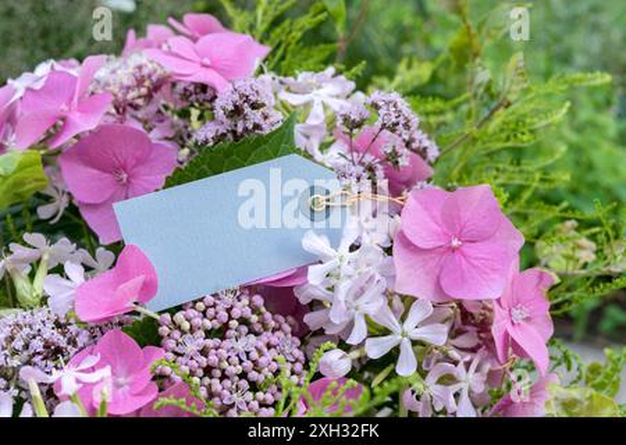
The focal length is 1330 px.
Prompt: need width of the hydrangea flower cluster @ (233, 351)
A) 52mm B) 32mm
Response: A

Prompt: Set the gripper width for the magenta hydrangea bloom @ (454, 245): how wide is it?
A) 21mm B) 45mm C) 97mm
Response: B

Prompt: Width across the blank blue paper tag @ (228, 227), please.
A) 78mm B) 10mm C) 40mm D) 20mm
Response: C

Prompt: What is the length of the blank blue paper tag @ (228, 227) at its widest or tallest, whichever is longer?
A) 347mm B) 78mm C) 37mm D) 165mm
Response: B

